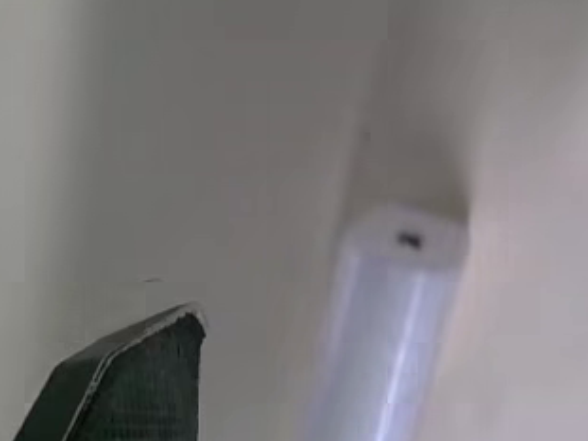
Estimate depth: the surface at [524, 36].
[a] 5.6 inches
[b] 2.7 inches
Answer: a
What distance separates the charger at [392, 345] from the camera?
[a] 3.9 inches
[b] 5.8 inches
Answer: b
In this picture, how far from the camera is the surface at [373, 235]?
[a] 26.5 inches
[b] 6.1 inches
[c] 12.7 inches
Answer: b
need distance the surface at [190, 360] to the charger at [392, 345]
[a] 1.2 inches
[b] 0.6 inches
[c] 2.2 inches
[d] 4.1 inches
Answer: c
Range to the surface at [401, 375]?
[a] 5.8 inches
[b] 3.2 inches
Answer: a
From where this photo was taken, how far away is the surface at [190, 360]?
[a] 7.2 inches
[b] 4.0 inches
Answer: b
